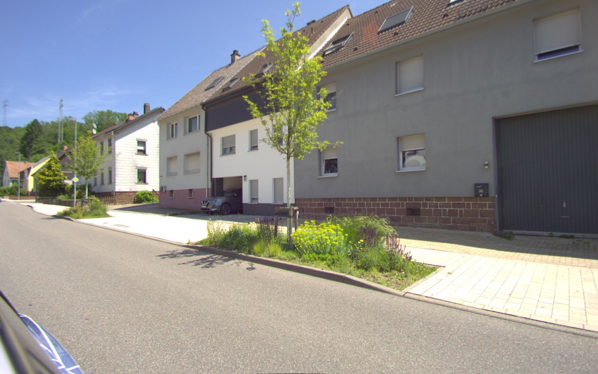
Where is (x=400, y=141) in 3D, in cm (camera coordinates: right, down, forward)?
(404, -166, 1188)

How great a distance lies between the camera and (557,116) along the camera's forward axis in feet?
29.8

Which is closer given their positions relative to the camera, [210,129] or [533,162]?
[533,162]

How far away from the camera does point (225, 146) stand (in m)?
19.4

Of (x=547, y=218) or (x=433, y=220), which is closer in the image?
(x=547, y=218)

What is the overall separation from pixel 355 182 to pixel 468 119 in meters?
4.62

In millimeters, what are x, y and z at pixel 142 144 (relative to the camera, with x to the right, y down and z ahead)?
(-16560, -4431, 33810)

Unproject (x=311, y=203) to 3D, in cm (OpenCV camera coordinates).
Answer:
(80, 79, 1458)

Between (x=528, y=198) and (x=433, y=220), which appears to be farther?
(x=433, y=220)

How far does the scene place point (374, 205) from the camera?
12.4 meters

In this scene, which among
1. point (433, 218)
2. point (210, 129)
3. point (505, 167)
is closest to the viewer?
point (505, 167)

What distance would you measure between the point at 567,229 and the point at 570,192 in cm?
103

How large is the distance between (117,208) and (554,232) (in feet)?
92.3

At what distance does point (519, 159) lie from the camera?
9.64 m

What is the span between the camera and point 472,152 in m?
10.0

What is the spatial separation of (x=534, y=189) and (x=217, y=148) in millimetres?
16025

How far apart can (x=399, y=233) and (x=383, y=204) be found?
572 centimetres

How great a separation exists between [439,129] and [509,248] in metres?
4.60

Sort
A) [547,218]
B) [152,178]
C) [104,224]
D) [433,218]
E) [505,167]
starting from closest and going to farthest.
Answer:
1. [547,218]
2. [505,167]
3. [433,218]
4. [104,224]
5. [152,178]

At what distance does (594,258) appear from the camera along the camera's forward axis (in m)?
6.32

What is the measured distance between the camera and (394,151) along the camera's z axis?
38.4 feet

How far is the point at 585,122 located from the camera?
8.66 metres

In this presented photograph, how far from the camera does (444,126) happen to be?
34.6 ft
